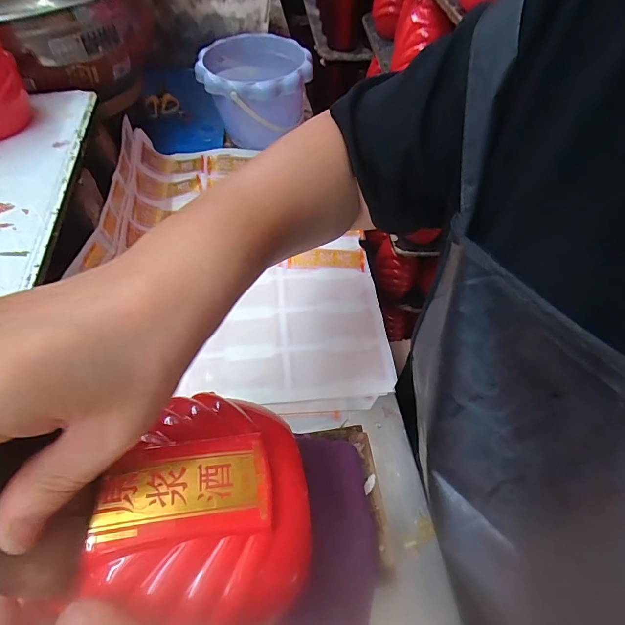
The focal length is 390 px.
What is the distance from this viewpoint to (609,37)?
165mm

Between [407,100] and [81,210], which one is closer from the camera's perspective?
[407,100]

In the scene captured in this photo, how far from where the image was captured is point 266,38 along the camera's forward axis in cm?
61.1

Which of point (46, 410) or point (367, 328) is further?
point (367, 328)

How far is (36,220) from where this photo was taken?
32.1 centimetres

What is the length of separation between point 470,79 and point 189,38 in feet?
2.421

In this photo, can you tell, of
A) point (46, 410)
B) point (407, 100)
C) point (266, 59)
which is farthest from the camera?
point (266, 59)

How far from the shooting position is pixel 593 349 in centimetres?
16.6

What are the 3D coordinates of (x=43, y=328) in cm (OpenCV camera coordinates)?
(-9.3, 0.6, 13.4)

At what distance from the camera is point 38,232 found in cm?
31.2

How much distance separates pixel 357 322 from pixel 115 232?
290 mm

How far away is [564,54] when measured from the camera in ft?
0.578

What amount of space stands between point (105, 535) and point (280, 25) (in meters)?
1.282

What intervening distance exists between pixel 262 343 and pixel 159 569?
0.810ft

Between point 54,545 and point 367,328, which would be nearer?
point 54,545

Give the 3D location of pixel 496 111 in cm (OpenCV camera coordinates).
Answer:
(9.4, -10.2, 19.6)

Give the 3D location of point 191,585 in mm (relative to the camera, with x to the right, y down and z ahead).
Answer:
(-55, 123, 174)

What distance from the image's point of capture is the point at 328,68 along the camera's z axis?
121.2 centimetres

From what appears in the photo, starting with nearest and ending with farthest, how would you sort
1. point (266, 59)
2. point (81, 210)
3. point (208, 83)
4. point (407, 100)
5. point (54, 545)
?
point (54, 545), point (407, 100), point (81, 210), point (208, 83), point (266, 59)

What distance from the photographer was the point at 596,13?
16.6 centimetres

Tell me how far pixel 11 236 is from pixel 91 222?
0.268 ft

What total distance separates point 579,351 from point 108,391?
0.197 metres

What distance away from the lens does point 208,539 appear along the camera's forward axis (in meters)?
0.181
